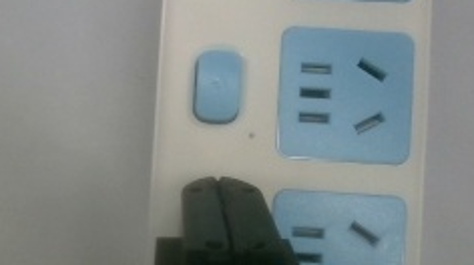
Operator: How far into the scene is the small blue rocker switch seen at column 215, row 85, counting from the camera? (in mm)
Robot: 113 mm
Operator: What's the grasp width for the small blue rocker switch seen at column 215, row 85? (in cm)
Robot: 1.2 cm
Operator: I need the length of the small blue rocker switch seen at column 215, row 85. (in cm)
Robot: 1.9 cm
